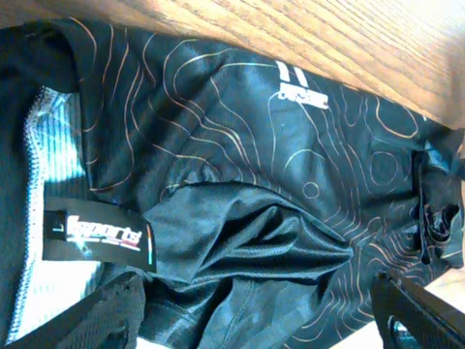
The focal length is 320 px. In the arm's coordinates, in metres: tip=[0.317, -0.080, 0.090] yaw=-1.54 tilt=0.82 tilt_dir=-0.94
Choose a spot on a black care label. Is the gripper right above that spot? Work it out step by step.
Black care label: at (93, 232)
Going straight down, the gripper lands at: (158, 243)
Error right in the image ≈ -0.026 m
Error up in the image ≈ 0.008 m
Image right, in the arm's axes = (cos(yaw), sin(yaw)) = (cos(-1.54), sin(-1.54)) = (0.031, -1.000)
Image up, in the arm's axes = (-sin(yaw), cos(yaw)) = (1.000, 0.031)
Move = error right * image right + error up * image up = -0.026 * (0.031, -1.000) + 0.008 * (1.000, 0.031) = (0.007, 0.026) m
Goal = tip + move = (0.317, -0.080) + (0.007, 0.026) = (0.324, -0.054) m
Distance to move = sqrt(0.007^2 + 0.026^2) = 0.027 m
Lined up (within 0.02 m)? 0.027 >= 0.02, so no
